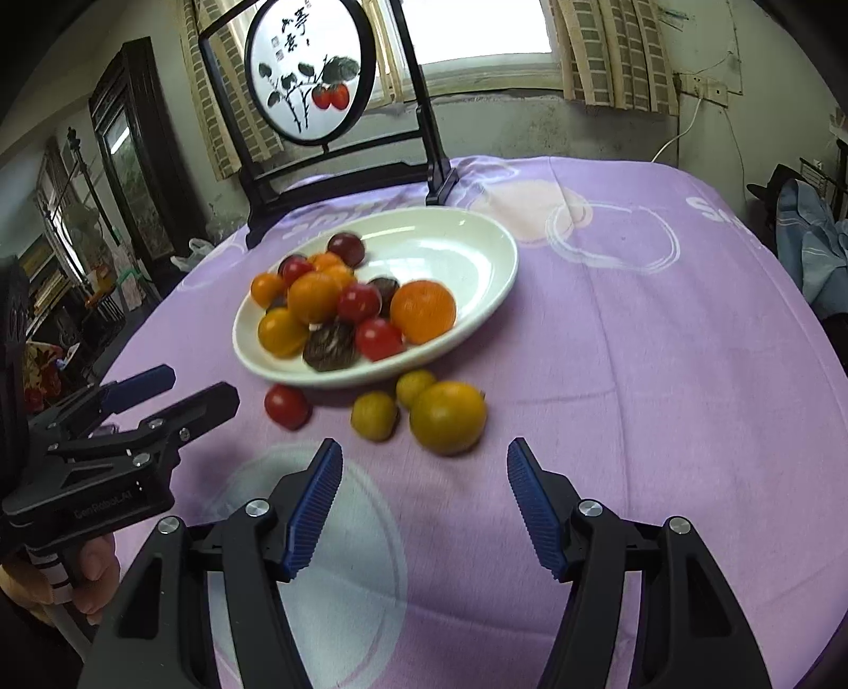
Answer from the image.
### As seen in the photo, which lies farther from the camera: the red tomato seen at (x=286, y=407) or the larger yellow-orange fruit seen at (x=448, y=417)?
My answer is the red tomato.

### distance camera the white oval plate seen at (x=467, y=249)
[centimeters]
Somewhere near 29.4 cm.

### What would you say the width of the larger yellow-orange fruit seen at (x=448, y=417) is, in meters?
Best guess: 0.039 m.

